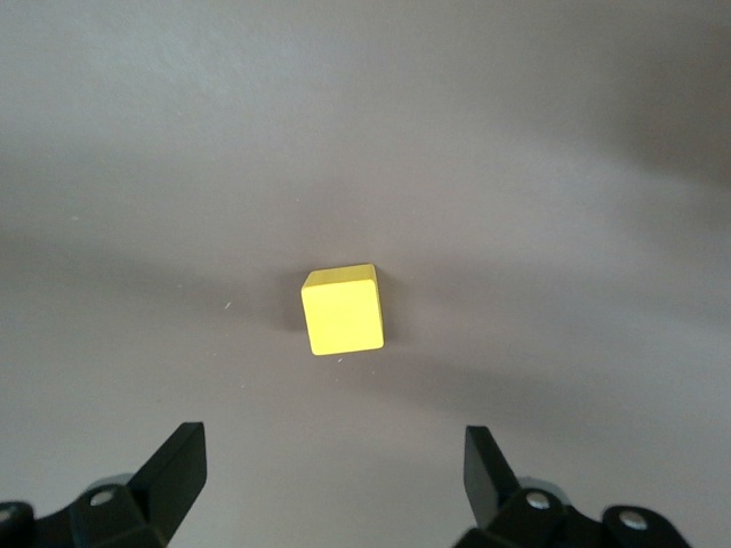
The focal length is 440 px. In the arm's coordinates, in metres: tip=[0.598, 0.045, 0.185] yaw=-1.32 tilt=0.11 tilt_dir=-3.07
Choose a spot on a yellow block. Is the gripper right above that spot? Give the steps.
Yellow block: pixel (340, 303)
Going straight down, the gripper lands at: (354, 320)
Offset right in the picture ≈ -0.008 m
Offset up in the picture ≈ 0.012 m
Picture right, in the arm's axes = (cos(yaw), sin(yaw)) = (cos(-1.32), sin(-1.32)) = (0.248, -0.969)
Picture up, in the arm's axes = (-sin(yaw), cos(yaw)) = (0.969, 0.248)
Move = offset right × picture right + offset up × picture up = -0.008 × (0.248, -0.969) + 0.012 × (0.969, 0.248) = (0.010, 0.011) m
Target = tip + move = (0.598, 0.045) + (0.010, 0.011) = (0.608, 0.056) m
Length of the move = √(0.010² + 0.011²) = 0.015 m
Lined up (within 0.02 m)? 0.015 < 0.02, so yes
